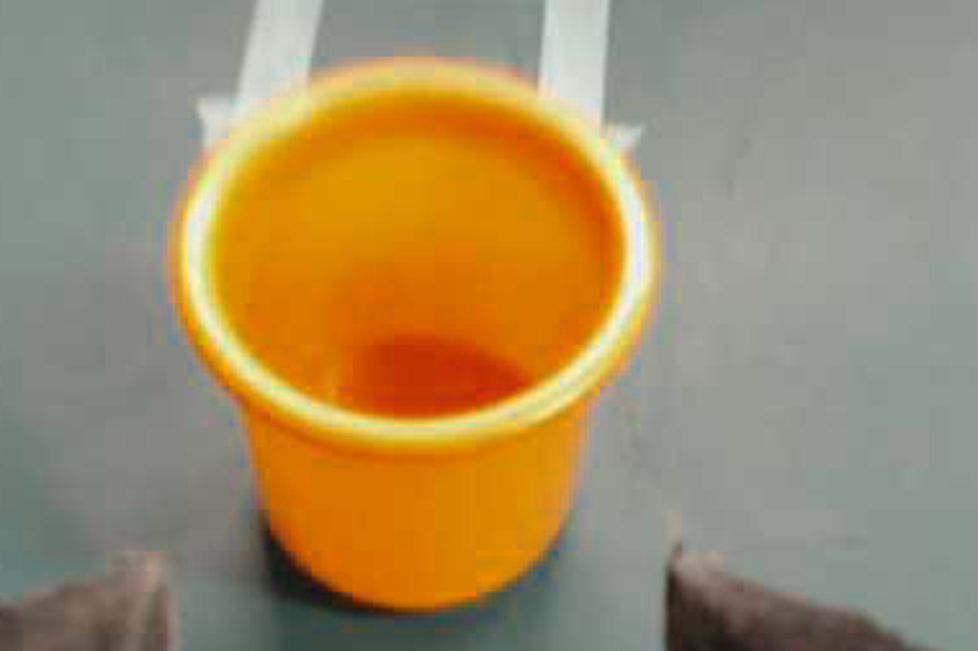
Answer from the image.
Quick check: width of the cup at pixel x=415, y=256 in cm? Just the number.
5.3
